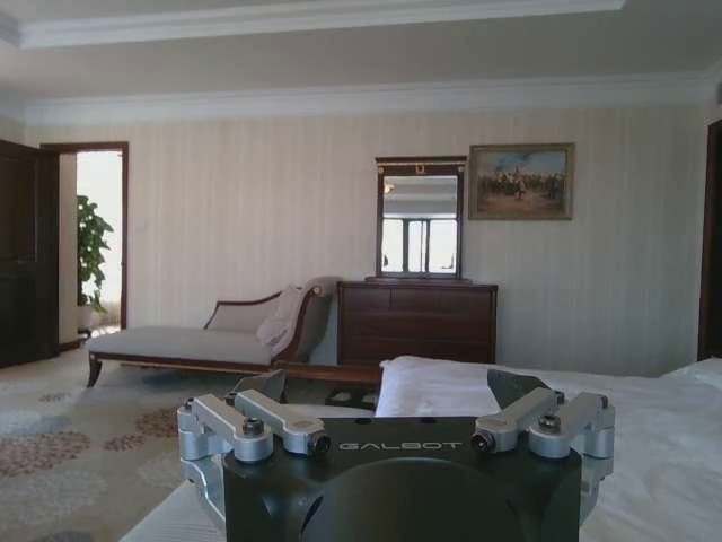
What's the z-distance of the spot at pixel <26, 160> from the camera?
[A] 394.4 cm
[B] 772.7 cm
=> A
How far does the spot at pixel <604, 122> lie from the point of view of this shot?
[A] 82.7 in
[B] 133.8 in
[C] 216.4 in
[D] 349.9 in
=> B
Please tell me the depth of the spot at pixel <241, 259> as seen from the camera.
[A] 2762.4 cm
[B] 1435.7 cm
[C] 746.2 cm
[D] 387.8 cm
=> D
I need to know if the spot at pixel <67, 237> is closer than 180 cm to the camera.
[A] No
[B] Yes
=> A
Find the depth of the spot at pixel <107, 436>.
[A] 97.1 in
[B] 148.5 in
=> A
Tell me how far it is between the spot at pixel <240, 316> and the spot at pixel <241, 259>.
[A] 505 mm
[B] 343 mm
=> A
